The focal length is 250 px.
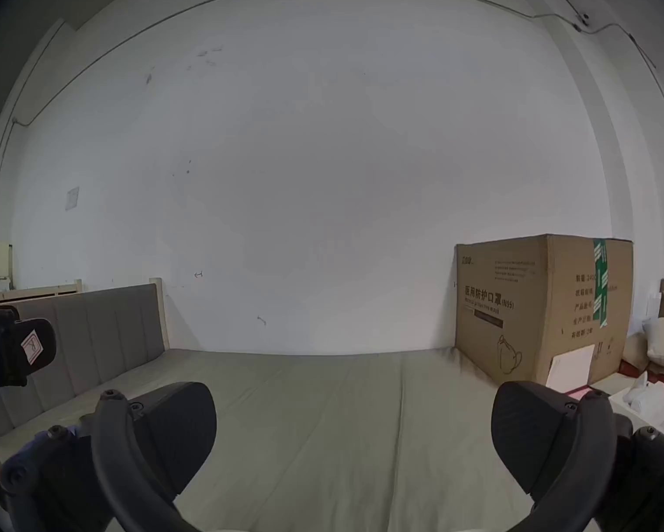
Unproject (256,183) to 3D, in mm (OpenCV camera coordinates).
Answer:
(-371, -395, 1131)

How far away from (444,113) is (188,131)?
1.421 m

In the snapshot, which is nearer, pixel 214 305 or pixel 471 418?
pixel 471 418

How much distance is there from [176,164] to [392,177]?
1.176 m

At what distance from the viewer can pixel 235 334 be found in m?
1.149

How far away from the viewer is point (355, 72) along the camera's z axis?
108.6 centimetres

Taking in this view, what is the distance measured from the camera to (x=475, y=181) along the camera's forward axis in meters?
1.051

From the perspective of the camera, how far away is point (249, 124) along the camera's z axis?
1129 mm

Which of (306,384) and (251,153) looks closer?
(306,384)

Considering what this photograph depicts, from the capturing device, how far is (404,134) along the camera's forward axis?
3.530 ft

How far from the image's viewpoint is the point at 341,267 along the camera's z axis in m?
1.114

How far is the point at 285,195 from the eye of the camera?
112.4 centimetres

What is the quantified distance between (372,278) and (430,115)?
89.6 centimetres

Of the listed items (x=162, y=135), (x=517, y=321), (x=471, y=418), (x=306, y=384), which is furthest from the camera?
(x=162, y=135)

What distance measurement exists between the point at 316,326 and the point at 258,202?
0.642 metres

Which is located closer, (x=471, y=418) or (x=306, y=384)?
(x=471, y=418)

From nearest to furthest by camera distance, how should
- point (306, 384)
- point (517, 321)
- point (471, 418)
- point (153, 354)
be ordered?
1. point (471, 418)
2. point (517, 321)
3. point (306, 384)
4. point (153, 354)

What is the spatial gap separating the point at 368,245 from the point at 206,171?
3.031 feet

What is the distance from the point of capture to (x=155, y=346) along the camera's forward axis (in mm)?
1036

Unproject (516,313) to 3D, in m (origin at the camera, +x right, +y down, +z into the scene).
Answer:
(0.563, 0.147, 0.611)

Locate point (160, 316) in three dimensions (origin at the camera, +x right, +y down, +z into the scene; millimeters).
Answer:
(-927, 265, 1121)

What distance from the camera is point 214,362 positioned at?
1008 mm

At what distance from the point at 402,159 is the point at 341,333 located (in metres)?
0.873
